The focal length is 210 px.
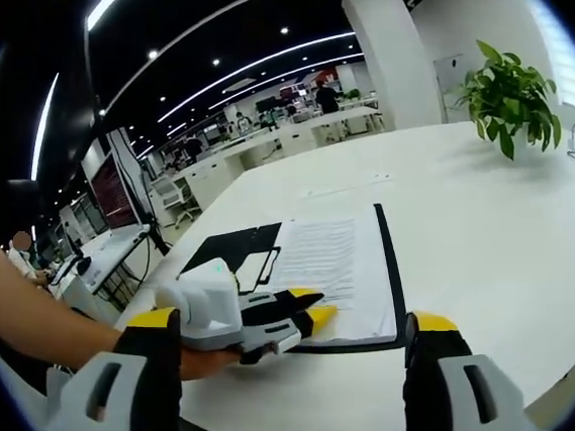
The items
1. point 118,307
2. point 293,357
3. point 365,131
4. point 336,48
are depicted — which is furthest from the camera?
point 336,48

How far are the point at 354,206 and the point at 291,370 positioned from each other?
1.201 feet

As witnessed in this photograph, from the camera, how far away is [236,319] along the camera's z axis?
0.538 ft

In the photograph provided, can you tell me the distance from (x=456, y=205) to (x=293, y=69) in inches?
254.03

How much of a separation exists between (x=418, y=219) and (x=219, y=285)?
0.356m

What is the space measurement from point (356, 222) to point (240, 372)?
32.5 centimetres

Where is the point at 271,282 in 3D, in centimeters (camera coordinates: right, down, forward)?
(-2.7, 11.0, 33.8)

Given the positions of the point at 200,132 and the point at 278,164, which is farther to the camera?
the point at 200,132

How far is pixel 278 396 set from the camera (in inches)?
6.85

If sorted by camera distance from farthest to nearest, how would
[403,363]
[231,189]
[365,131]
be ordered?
[365,131] → [231,189] → [403,363]

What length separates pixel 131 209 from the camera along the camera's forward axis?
18.60 inches

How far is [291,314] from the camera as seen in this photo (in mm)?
244

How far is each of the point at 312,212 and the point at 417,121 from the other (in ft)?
8.615

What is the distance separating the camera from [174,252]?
2.012ft

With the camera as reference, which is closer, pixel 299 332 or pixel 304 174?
pixel 299 332

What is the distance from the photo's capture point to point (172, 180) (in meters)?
2.969

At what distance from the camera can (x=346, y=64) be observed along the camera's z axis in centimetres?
510.3

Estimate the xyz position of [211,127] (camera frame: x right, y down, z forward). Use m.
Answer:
(-2.131, -2.497, 5.402)

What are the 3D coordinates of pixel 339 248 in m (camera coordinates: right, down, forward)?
(0.087, 0.056, 0.348)

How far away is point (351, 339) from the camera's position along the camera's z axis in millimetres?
202

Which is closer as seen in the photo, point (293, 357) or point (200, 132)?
point (293, 357)

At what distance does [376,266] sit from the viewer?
0.926 feet

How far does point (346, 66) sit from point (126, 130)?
6292mm
